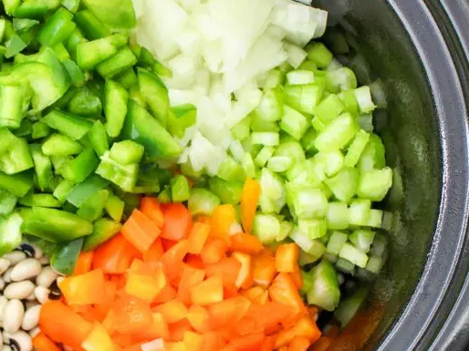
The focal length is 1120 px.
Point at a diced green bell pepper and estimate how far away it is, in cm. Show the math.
Position in the image: (55, 223)
Opposite edges: (23, 218), (90, 231)
Apparent size = sqrt((90 - 23)**2 + (231 - 218)**2) = 68 px
Actual size ~ 2.9 cm
Distance from the camera = focal length * actual size / apparent size = 1120 * 2.9 / 68 = 47.8 cm
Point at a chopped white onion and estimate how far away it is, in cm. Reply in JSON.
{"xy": [206, 24], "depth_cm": 49.8}
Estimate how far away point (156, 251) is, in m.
0.490
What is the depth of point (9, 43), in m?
0.484
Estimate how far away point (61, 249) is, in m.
0.489
